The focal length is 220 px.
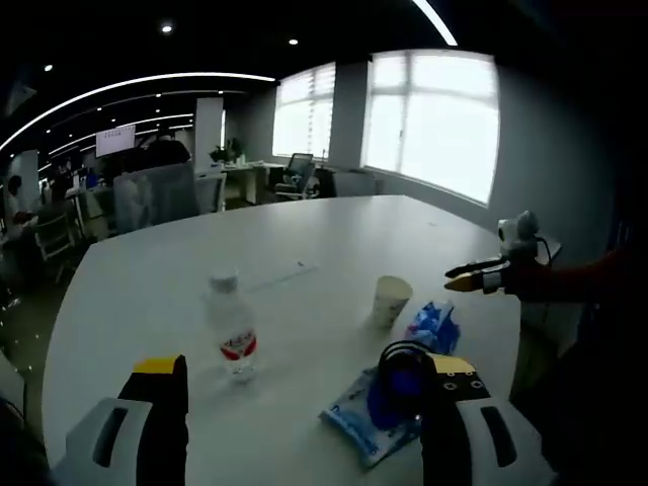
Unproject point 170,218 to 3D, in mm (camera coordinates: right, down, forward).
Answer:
(-741, -194, 896)

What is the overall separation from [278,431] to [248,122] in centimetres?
614.2

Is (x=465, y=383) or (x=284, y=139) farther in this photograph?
(x=284, y=139)

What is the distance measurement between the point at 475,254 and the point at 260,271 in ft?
2.647

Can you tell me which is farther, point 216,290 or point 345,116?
point 345,116

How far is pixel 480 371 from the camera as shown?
268 mm

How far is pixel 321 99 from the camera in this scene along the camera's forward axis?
289.1 cm

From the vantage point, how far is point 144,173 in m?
0.757

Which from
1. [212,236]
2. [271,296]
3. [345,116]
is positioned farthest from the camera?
[345,116]

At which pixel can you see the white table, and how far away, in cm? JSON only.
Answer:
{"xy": [334, 228], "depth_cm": 77.9}

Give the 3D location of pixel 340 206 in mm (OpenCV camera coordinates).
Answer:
(119, -248, 1034)

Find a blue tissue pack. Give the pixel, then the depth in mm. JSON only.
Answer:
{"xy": [435, 324], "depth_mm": 356}

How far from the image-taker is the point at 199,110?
3720 millimetres

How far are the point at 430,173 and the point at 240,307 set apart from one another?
99.78 inches

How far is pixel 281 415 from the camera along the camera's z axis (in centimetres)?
23.1

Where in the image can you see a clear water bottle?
[232, 326]

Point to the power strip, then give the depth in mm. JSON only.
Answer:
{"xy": [280, 277], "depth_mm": 507}

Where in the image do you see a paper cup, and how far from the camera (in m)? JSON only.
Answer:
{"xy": [391, 299], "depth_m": 0.360}

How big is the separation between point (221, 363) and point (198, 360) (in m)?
0.043

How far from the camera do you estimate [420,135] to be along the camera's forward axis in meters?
1.997

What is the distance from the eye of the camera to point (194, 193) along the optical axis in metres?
0.968

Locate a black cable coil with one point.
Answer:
(401,369)

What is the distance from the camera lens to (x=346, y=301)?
44.5 cm
